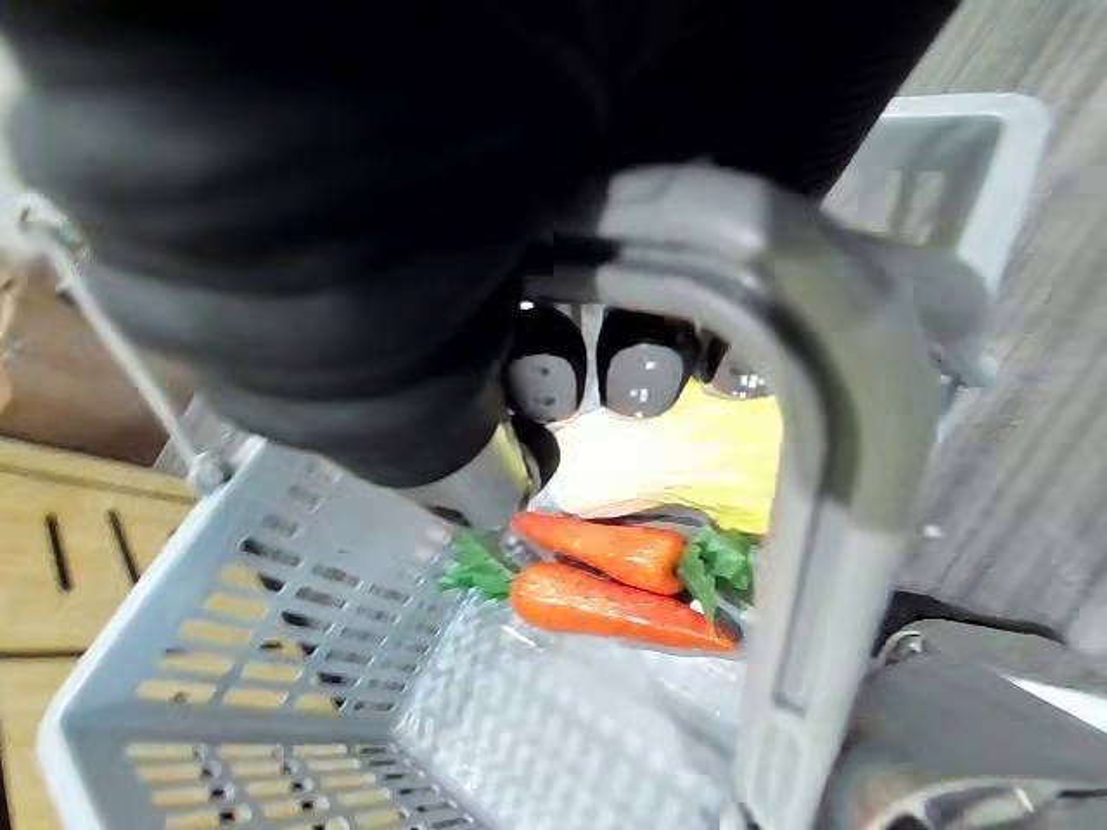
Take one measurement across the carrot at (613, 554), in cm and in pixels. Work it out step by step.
Real span ≈ 8.8 cm
Edges: (537, 544), (677, 563)
Apparent span = √((677 − 537)² + (563 − 544)²) = 141 px
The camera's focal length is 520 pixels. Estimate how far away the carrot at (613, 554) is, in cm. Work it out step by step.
Distance from the camera = focal length × real span ÷ apparent span = 520 × 8.8 ÷ 141 = 32.5 cm
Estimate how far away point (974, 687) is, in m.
0.161
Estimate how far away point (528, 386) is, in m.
0.101
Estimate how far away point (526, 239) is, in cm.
6.2
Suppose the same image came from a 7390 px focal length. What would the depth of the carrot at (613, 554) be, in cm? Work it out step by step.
Distance from the camera = focal length × real span ÷ apparent span = 7390 × 8.8 ÷ 141 = 461.2 cm
